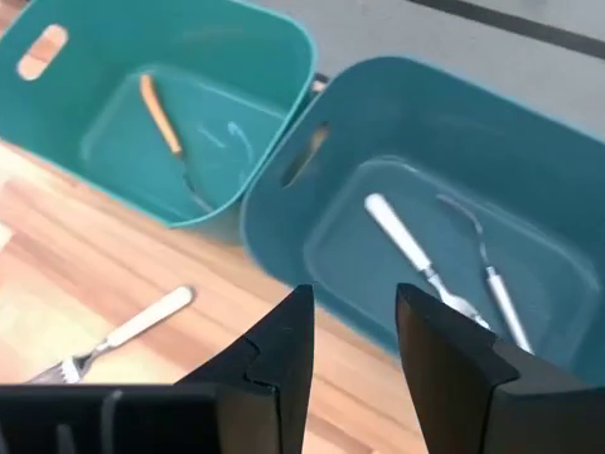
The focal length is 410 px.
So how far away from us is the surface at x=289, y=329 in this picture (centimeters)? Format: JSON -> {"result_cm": 7.7}
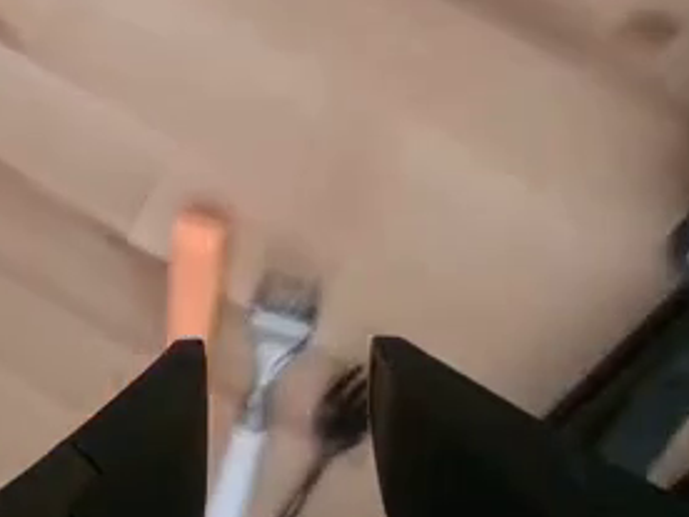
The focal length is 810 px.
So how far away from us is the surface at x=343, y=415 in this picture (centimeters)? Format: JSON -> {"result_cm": 31.9}
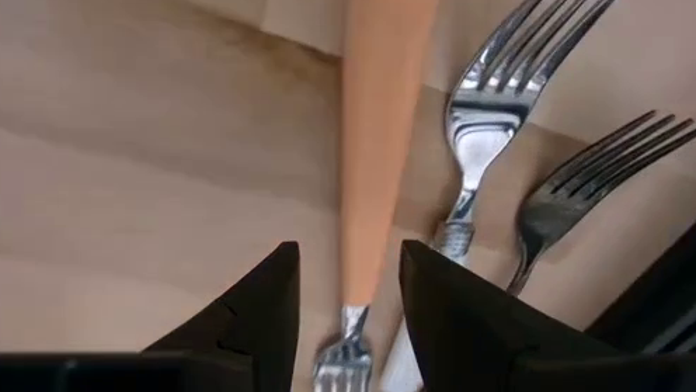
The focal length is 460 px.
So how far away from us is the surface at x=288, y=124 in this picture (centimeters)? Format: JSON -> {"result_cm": 11.9}
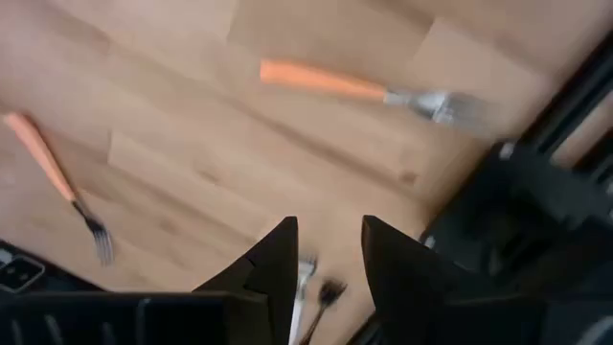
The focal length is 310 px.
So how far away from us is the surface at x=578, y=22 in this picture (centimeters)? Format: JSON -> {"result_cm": 22.7}
